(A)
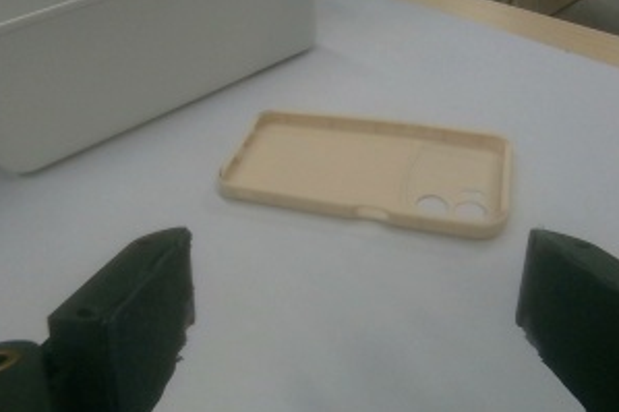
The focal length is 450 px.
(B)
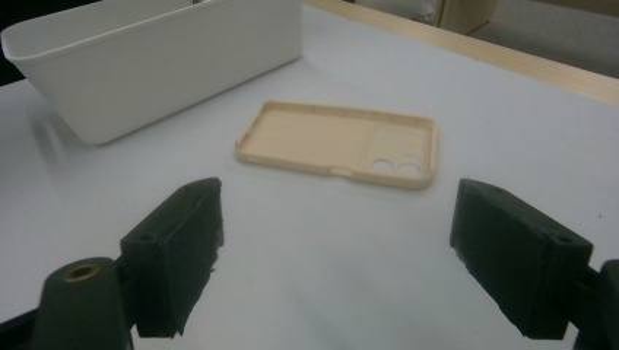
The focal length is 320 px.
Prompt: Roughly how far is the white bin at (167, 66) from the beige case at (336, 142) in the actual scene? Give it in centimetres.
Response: ~17.4 cm

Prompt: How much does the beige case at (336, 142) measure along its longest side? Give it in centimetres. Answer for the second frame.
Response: ~17.1 cm

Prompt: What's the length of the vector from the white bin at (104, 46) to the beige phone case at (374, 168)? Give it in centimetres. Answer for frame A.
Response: ~18.6 cm

